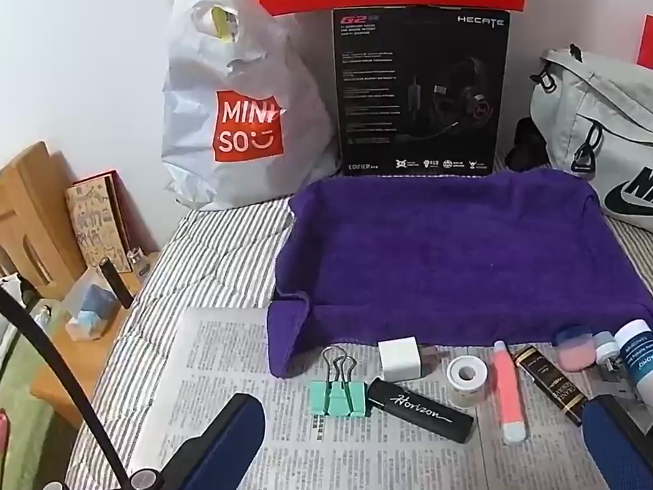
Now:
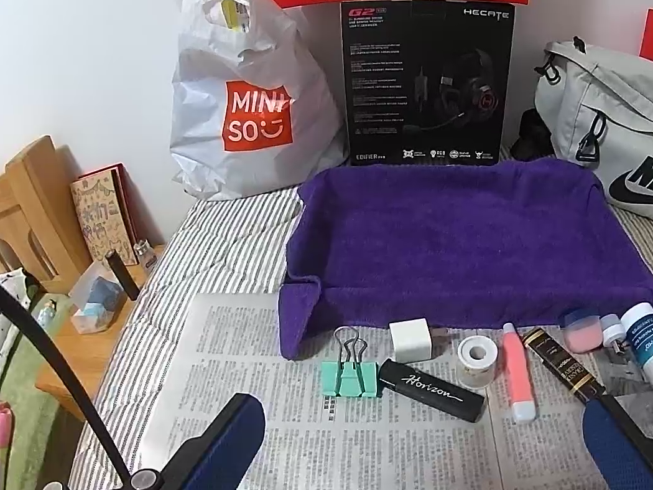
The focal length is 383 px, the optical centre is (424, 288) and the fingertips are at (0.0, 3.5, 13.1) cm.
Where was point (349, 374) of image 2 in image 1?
[338, 393]
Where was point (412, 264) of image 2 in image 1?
[403, 280]
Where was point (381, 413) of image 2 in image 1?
[370, 433]
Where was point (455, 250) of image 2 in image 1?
[448, 265]
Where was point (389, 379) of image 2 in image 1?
[378, 399]
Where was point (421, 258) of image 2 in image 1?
[413, 273]
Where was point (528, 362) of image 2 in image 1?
[519, 382]
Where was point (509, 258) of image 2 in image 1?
[503, 273]
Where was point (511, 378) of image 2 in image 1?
[501, 398]
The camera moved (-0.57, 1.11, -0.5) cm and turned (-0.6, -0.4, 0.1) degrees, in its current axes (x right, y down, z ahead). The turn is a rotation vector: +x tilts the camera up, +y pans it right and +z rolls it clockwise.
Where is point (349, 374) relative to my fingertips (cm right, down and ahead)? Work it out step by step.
Same point in image 1: (338, 393)
Lens distortion: too large to triangulate
Depth by eye ≈ 27.1 cm
Right of the camera ≈ -5.5 cm
Down from the camera ≈ 6.3 cm
From the fingertips = (right, down, depth) - fingertips = (-5.5, 6.3, 27.1) - (0.0, 3.5, 13.1) = (-5.5, 2.8, 14.0) cm
Would closing now pinch that exact spot? no
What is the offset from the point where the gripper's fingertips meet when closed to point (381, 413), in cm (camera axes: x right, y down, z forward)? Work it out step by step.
Same point in image 1: (370, 433)
Lens distortion: too large to triangulate
Depth by eye ≈ 26.5 cm
Right of the camera ≈ -3.1 cm
Down from the camera ≈ 9.0 cm
From the fingertips = (right, down, depth) - fingertips = (-3.1, 9.0, 26.5) - (0.0, 3.5, 13.1) = (-3.1, 5.5, 13.4) cm
Would closing now pinch that exact spot? no
